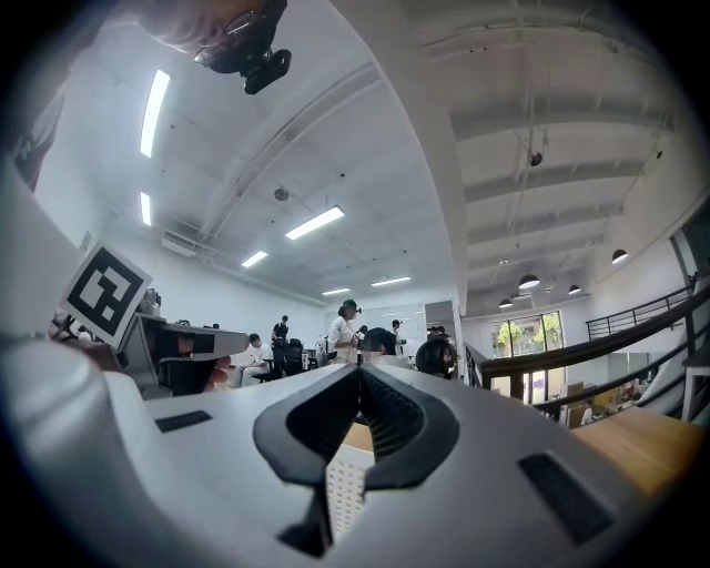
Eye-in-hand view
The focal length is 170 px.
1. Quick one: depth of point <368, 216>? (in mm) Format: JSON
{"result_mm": 3480}
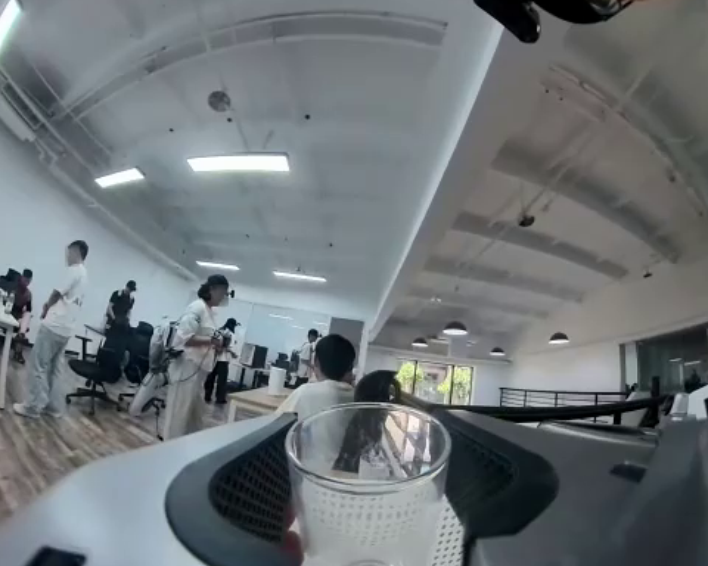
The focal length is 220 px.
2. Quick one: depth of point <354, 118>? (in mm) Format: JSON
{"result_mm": 2238}
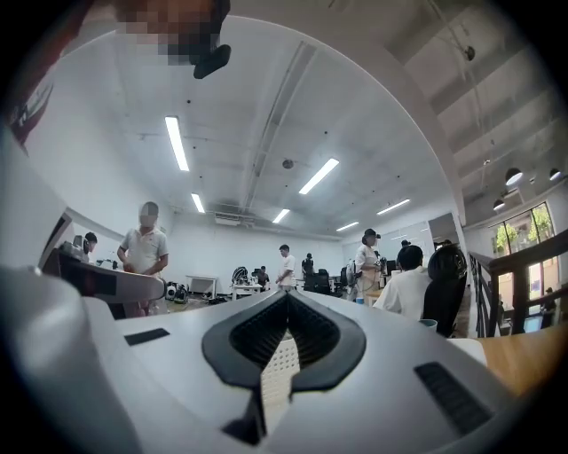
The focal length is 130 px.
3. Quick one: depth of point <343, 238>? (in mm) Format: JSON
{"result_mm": 6499}
